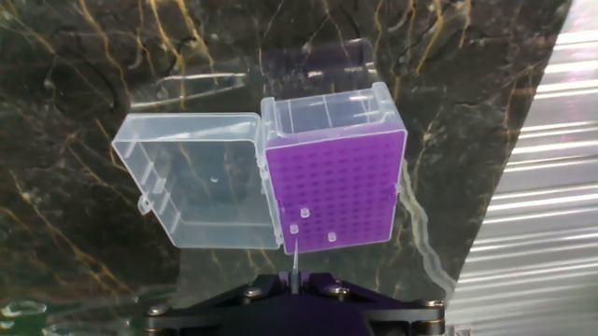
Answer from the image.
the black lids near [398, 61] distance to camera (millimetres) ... Not found.
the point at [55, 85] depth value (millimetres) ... 241
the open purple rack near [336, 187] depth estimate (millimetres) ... 268
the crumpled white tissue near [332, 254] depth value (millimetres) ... No crumpled white tissue in this image.
